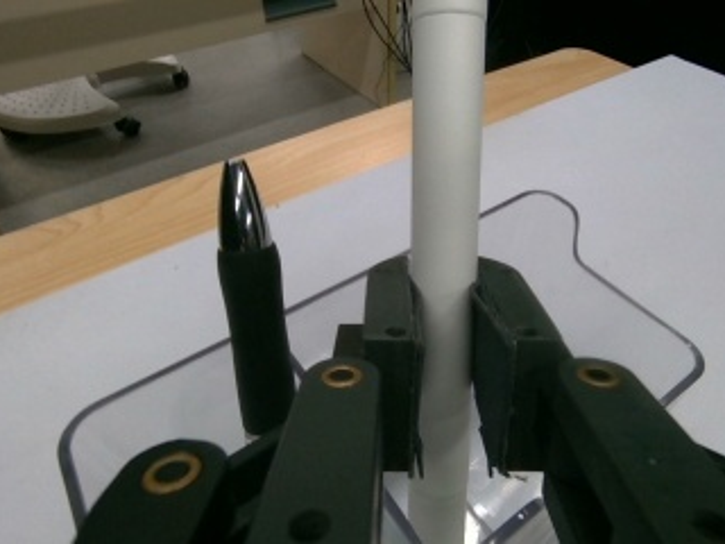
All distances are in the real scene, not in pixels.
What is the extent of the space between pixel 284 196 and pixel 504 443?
0.941 feet

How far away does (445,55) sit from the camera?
0.265 ft

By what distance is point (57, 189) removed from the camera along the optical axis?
1386 millimetres

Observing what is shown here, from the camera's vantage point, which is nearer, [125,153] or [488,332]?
[488,332]

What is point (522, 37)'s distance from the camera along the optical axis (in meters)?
1.32

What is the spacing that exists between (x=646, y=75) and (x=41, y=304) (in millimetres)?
475

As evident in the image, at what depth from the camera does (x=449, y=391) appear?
0.09 metres

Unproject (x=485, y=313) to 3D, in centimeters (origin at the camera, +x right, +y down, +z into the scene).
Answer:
(2.1, 0.7, 8.3)

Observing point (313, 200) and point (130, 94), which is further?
point (130, 94)

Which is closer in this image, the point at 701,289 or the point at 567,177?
the point at 701,289

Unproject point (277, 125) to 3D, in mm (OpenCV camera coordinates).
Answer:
(-272, -473, 1606)

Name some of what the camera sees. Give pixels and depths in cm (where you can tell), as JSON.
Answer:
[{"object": "white pen", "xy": [447, 171], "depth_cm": 8.6}, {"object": "black pen", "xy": [252, 329], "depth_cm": 9.4}, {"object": "clear acrylic holder", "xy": [608, 329]}]

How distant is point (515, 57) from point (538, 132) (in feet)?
3.85

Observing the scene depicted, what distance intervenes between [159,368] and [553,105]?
0.34 meters

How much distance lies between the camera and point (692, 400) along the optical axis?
19.9 cm

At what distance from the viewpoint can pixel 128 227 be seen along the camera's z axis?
0.32 metres

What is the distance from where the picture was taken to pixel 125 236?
1.040 ft

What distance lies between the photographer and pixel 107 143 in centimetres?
154.6
